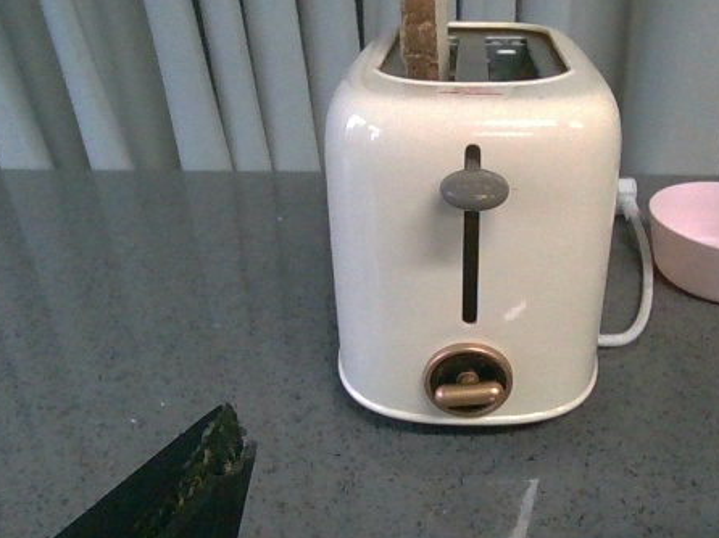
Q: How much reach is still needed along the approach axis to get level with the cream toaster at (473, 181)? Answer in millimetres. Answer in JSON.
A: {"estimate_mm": 136}
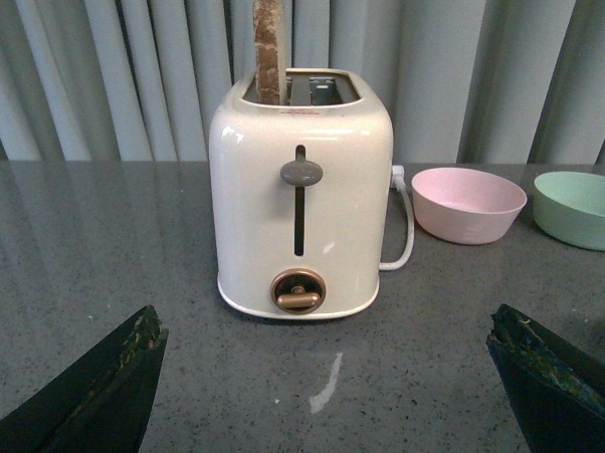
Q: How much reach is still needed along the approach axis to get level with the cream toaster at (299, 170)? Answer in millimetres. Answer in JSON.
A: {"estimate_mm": 134}
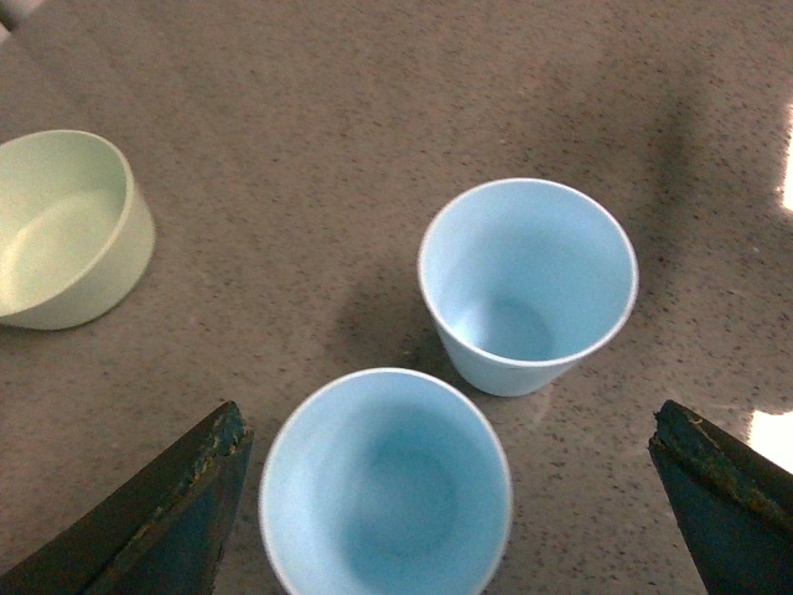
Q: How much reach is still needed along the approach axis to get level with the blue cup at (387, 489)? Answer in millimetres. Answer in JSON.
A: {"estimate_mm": 77}
